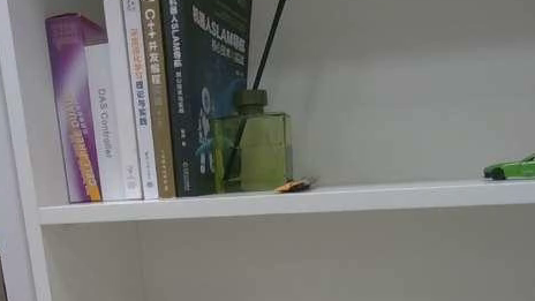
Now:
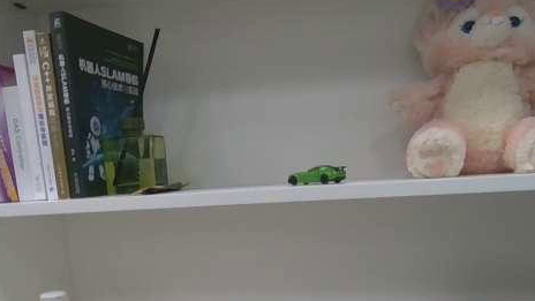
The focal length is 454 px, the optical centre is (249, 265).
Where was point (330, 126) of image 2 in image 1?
[497, 105]
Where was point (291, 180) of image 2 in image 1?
[492, 174]
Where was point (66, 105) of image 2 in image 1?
[176, 69]
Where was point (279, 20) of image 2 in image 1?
out of view
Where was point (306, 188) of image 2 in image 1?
out of view
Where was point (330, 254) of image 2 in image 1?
[485, 269]
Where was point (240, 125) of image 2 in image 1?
[375, 104]
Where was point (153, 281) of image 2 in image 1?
out of view
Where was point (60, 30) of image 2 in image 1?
out of view
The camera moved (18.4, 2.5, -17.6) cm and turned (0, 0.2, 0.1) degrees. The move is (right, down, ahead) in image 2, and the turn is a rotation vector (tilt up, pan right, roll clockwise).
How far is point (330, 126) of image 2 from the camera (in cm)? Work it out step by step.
Same point in image 1: (497, 105)
Lens distortion: small
With the camera's turn undone = (497, 105) rotated by (0, -0.2, -0.1) degrees = (495, 105)
Parallax in x = 495 − 330 = 165 px
Pixels from centre = 495 − 249 = 246 px
Depth = (focal length × move right − pixels from centre × move ahead) / parallax = (454 × 18.4 − 246 × (-17.6)) / 165 = (8353.6 − (-4329.6)) / 165 = 12683.2 / 165 = 76.9 cm
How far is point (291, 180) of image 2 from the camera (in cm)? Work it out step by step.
Same point in image 1: (492, 174)
Lens distortion: small
With the camera's turn undone = (492, 174) rotated by (0, -0.2, -0.1) degrees = (490, 174)
Parallax in x = 490 − 291 = 199 px
Pixels from centre = 490 − 249 = 241 px
Depth = (focal length × move right − pixels from centre × move ahead) / parallax = (454 × 18.4 − 241 × (-17.6)) / 199 = (8353.6 − (-4241.6)) / 199 = 12595.2 / 199 = 63.3 cm
